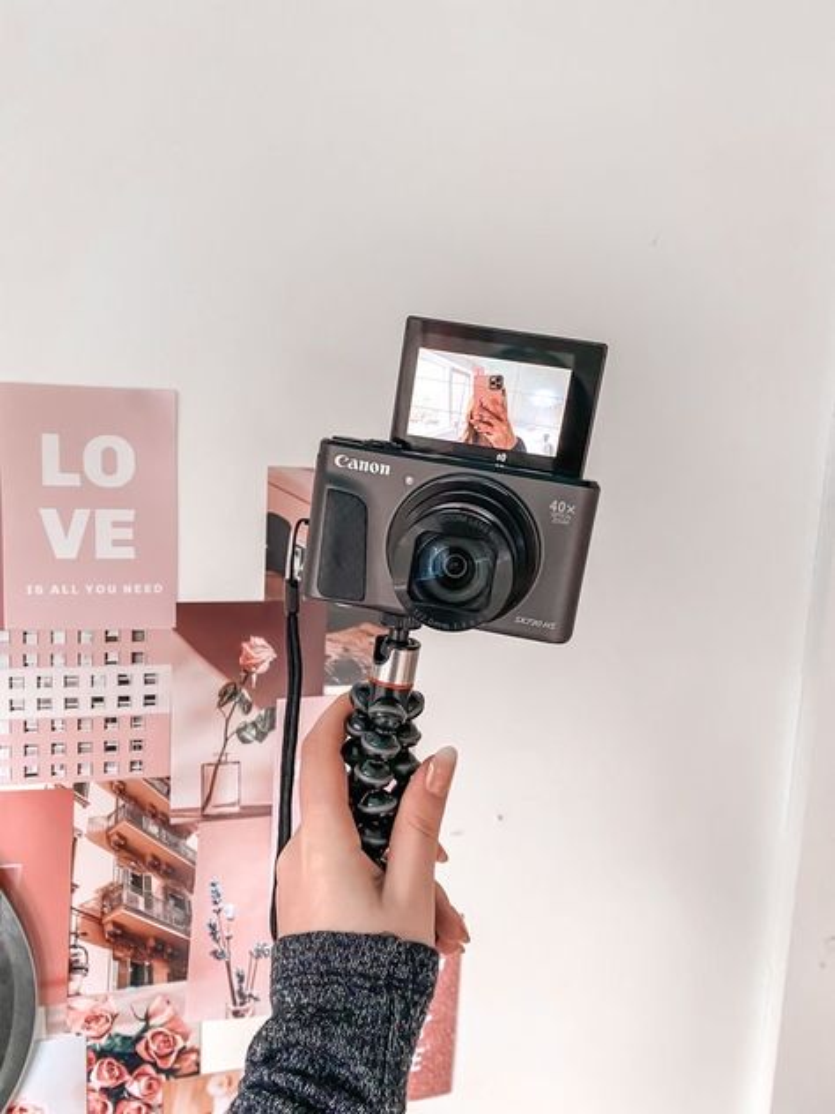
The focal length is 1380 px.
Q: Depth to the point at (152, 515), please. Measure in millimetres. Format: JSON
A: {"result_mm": 611}
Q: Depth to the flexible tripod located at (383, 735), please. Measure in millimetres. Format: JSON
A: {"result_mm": 543}
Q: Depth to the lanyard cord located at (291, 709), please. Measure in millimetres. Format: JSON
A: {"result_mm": 601}
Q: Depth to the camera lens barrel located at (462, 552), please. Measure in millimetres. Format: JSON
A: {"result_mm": 520}
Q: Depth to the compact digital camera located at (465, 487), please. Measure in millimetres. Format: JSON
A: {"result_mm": 532}
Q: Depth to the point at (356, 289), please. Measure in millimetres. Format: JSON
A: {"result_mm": 606}
